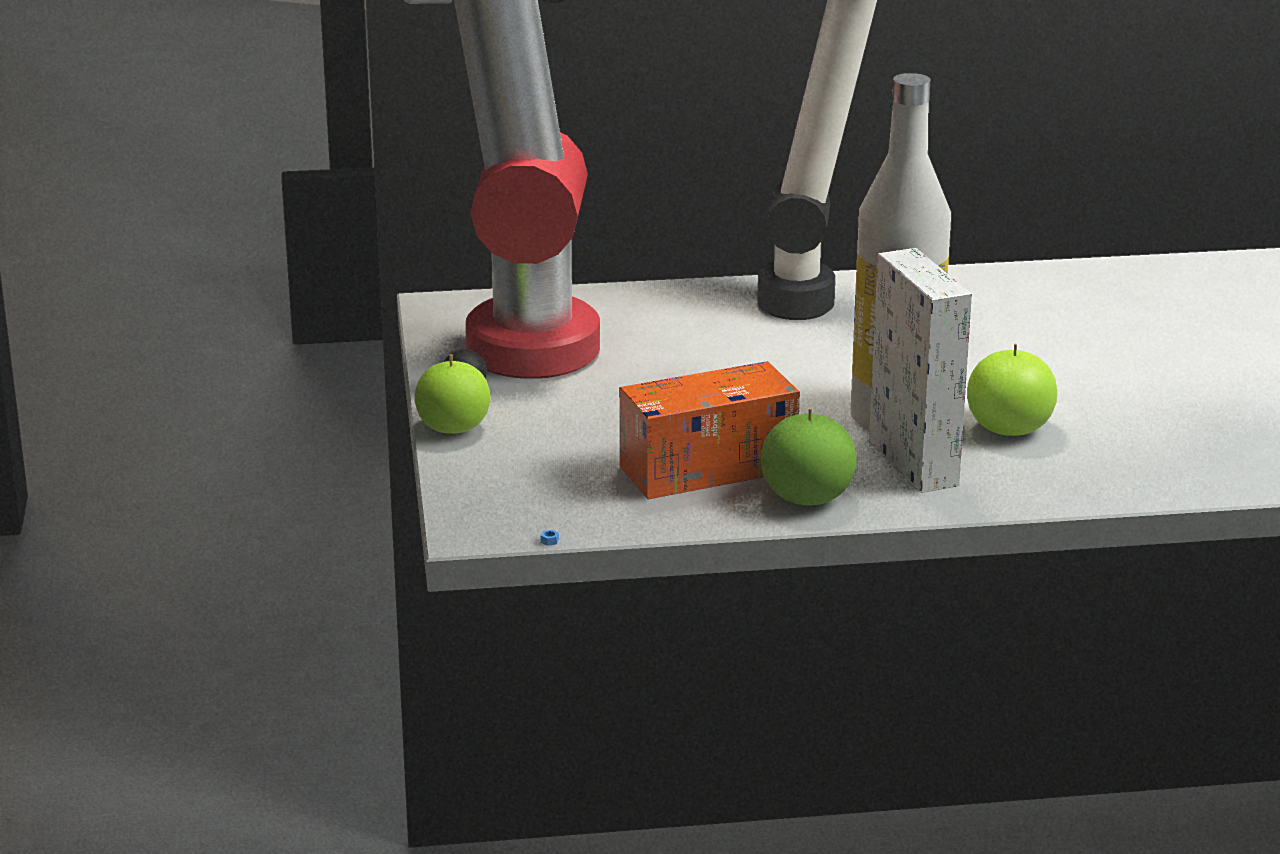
**From the camera, how far is the box located at (701, 427) in metres?**
Close to 2.01 meters.

**Give the true size of the box located at (701, 427) along its longest axis. Report lengths in metres.**
Somewhere around 0.15 meters.

**Does the box located at (701, 427) have a width larger than 0.2 meters? Reply YES or NO.**
NO

**If I'm looking through this camera, how far away is the nut in metres?**
1.95 meters.

